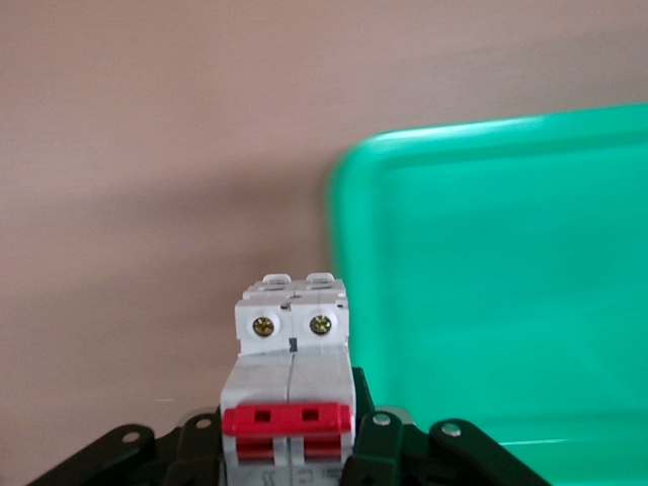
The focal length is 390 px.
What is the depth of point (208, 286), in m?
0.278
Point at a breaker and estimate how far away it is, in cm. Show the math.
Position in the image: (289, 390)
Edges: (228, 379), (352, 379)
Apparent size = 352 - 228 = 124 px
Real size ~ 3.7 cm
Distance from the camera = focal length * real size / apparent size = 390 * 3.7 / 124 = 11.6 cm
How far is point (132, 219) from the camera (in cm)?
26.7
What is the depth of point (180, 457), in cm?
9.7
